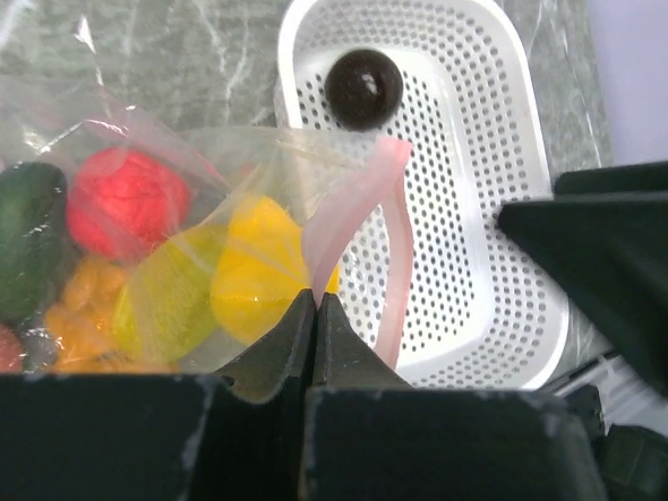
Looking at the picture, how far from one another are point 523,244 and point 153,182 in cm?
21.3

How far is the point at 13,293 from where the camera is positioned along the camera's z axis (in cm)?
24.8

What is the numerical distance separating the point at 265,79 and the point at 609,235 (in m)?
0.308

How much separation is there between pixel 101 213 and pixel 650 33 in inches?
26.60

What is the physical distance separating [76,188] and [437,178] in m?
0.318

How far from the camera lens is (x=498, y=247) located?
451 millimetres

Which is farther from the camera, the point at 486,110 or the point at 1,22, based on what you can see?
the point at 486,110

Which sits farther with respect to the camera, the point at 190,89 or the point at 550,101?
the point at 550,101

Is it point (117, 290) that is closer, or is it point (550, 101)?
point (117, 290)

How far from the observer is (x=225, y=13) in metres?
0.360

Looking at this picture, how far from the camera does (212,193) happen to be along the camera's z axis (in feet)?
0.975

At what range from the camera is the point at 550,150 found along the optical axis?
1.746 ft

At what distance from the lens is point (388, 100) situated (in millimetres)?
359

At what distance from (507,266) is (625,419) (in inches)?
13.27

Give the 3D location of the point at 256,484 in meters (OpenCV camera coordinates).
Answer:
(-0.010, 0.030, 0.056)

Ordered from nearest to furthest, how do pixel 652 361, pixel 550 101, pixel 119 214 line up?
pixel 652 361, pixel 119 214, pixel 550 101

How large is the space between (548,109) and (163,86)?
440 mm

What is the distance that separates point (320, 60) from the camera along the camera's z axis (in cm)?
39.0

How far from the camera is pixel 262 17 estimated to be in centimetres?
37.4

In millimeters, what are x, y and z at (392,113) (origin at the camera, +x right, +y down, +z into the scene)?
(49, -115, 371)

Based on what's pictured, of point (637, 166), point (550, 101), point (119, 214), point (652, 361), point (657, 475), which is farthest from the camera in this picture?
point (550, 101)

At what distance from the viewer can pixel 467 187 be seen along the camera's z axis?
18.06 inches

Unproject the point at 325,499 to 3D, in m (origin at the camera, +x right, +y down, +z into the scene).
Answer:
(-0.001, 0.016, 0.029)
